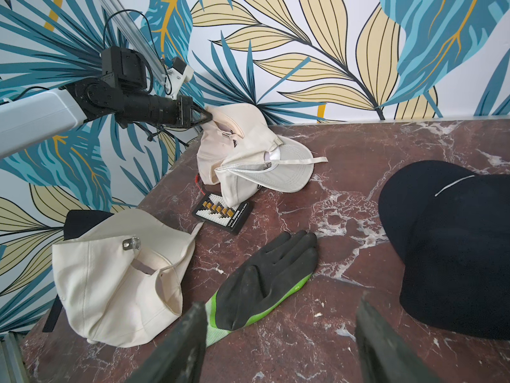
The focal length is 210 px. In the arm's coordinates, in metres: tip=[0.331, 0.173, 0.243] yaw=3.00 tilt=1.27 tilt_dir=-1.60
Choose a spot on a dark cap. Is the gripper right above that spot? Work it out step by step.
Dark cap: at (490, 238)
Going straight down, the gripper lands at: (348, 378)
Gap right in the image ~ 0.152 m
Gap up in the image ~ 0.073 m
Image right, in the arm's axes = (cos(yaw), sin(yaw)) = (cos(3.00), sin(3.00)) = (-0.990, 0.141)
Image up, in the arm's axes = (-sin(yaw), cos(yaw)) = (-0.141, -0.990)
Move = gap right * image right + gap up * image up = 0.152 * (-0.990, 0.141) + 0.073 * (-0.141, -0.990) = (-0.161, -0.051) m
Goal = tip + move = (0.331, 0.173) + (-0.161, -0.051) = (0.170, 0.122) m
Length of the move = sqrt((-0.161)**2 + (-0.051)**2) = 0.169 m
Lined up (within 0.02 m)? 0.169 >= 0.02, so no
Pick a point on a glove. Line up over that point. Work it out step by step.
Glove: at (277, 270)
Going straight down, the gripper lands at: (348, 378)
Gap right in the image ~ -0.080 m
Gap up in the image ~ 0.124 m
Image right, in the arm's axes = (cos(yaw), sin(yaw)) = (cos(3.00), sin(3.00)) = (-0.990, 0.141)
Image up, in the arm's axes = (-sin(yaw), cos(yaw)) = (-0.141, -0.990)
Move = gap right * image right + gap up * image up = -0.080 * (-0.990, 0.141) + 0.124 * (-0.141, -0.990) = (0.062, -0.134) m
Goal = tip + move = (0.331, 0.173) + (0.062, -0.134) = (0.393, 0.039) m
Length of the move = sqrt(0.062**2 + (-0.134)**2) = 0.148 m
Lined up before the move (within 0.02 m)? 0.148 >= 0.02, so no
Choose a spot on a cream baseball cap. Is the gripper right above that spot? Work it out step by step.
Cream baseball cap: at (120, 269)
Going straight down, the gripper lands at: (348, 378)
Gap right in the image ~ -0.336 m
Gap up in the image ~ 0.134 m
Image right, in the arm's axes = (cos(yaw), sin(yaw)) = (cos(3.00), sin(3.00)) = (-0.990, 0.141)
Image up, in the arm's axes = (-sin(yaw), cos(yaw)) = (-0.141, -0.990)
Move = gap right * image right + gap up * image up = -0.336 * (-0.990, 0.141) + 0.134 * (-0.141, -0.990) = (0.314, -0.180) m
Goal = tip + move = (0.331, 0.173) + (0.314, -0.180) = (0.645, -0.007) m
Length of the move = sqrt(0.314**2 + (-0.180)**2) = 0.362 m
Lined up (within 0.02 m)? 0.362 >= 0.02, so no
